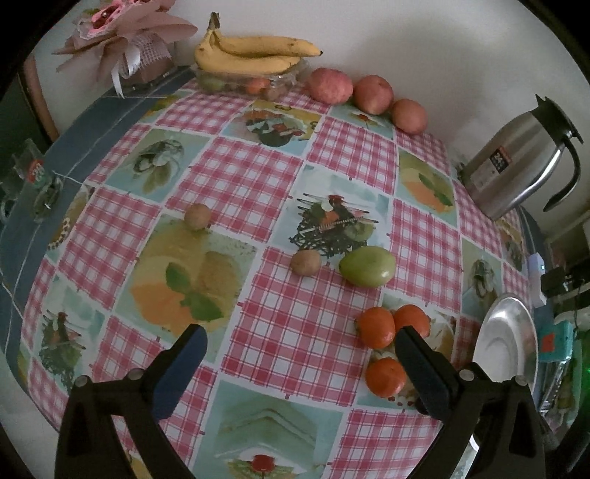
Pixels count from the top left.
What's the camera's distance to the oranges, in mm?
169mm
How wide must the gripper open to fit around the green mango-like fruit, in mm?
37mm
